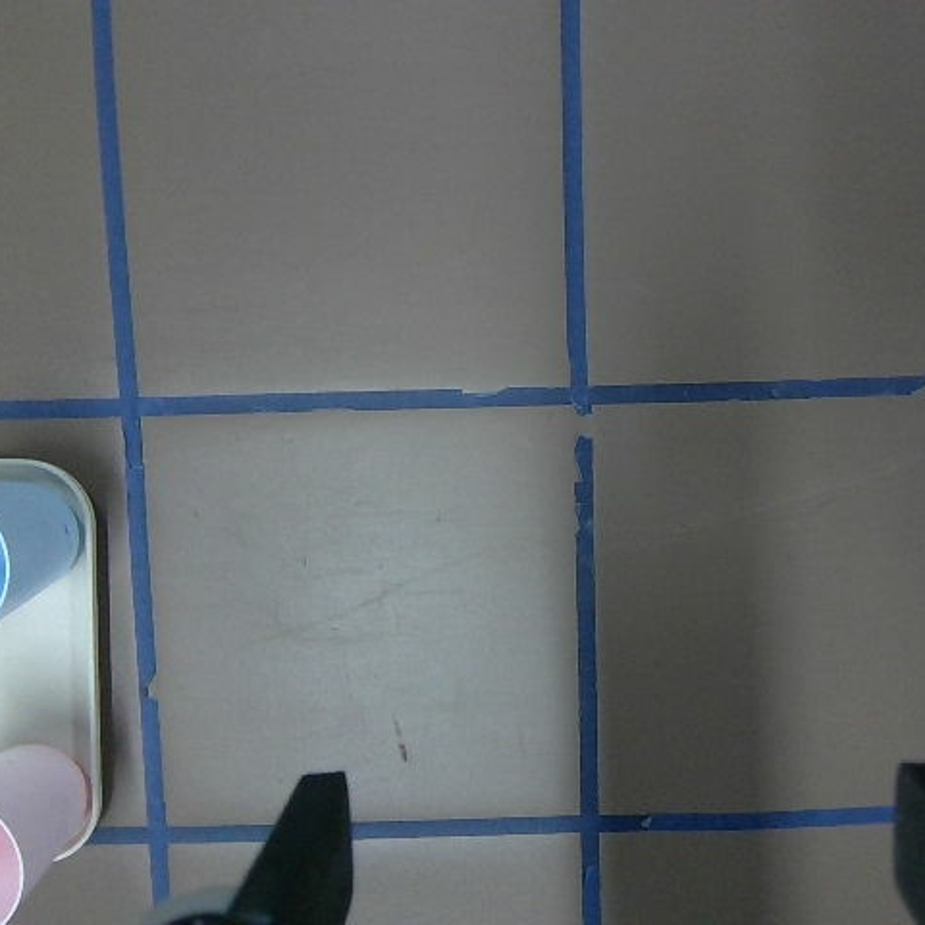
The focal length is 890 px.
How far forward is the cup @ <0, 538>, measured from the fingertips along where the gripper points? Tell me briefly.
Around 23.6 cm forward.
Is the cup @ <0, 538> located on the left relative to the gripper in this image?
yes
